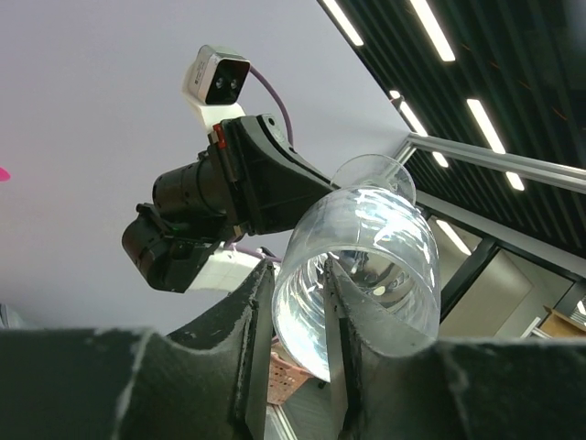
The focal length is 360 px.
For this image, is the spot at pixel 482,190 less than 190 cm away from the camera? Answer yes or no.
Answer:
no
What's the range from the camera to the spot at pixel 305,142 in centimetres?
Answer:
87.6 cm
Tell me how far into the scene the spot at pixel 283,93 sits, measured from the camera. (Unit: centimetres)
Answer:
80.2 cm
